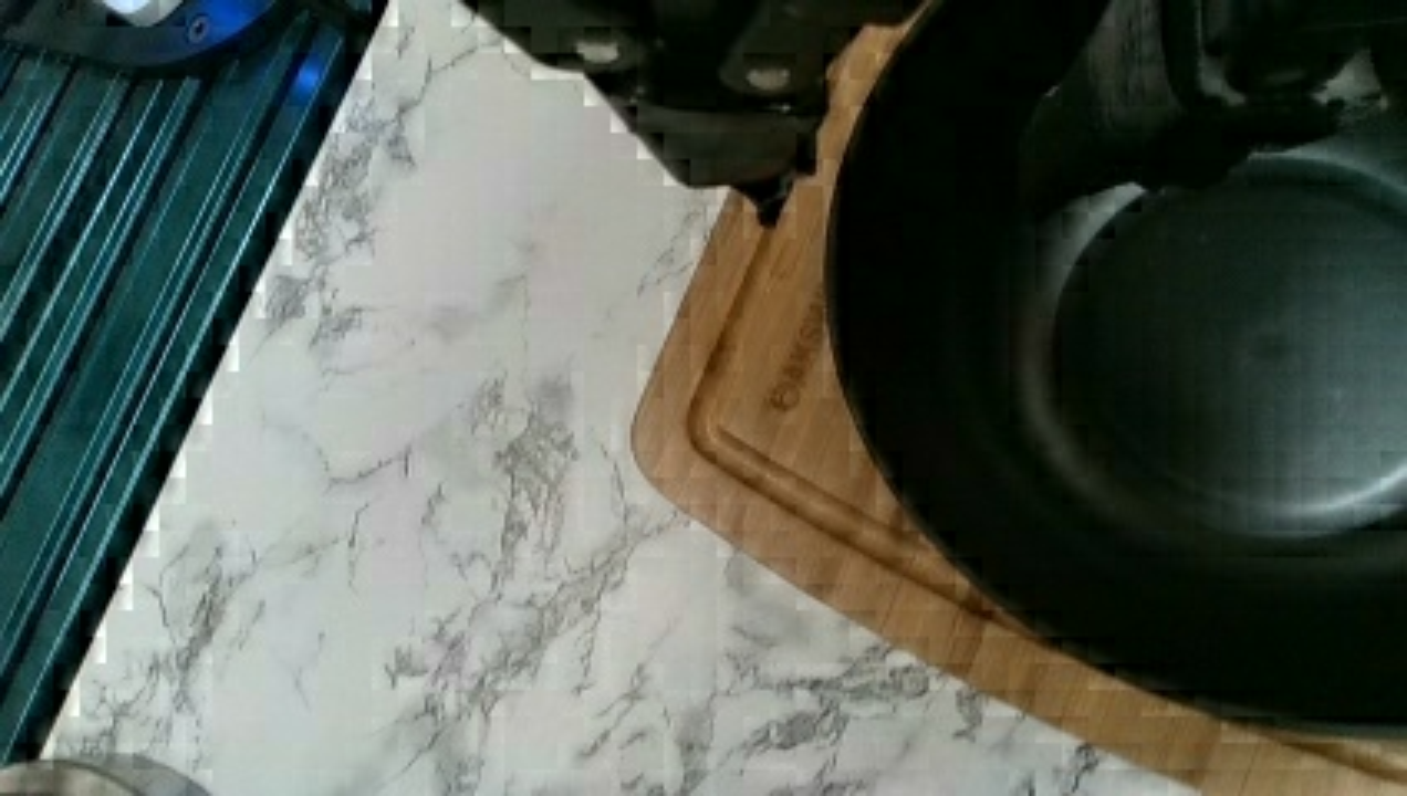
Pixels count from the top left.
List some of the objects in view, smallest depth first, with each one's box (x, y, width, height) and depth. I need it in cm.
1. black frying pan: [826, 0, 581, 733], 23.7 cm
2. wooden cutting board: [634, 30, 773, 766], 27.2 cm
3. green ridged tray: [0, 13, 365, 753], 41.6 cm

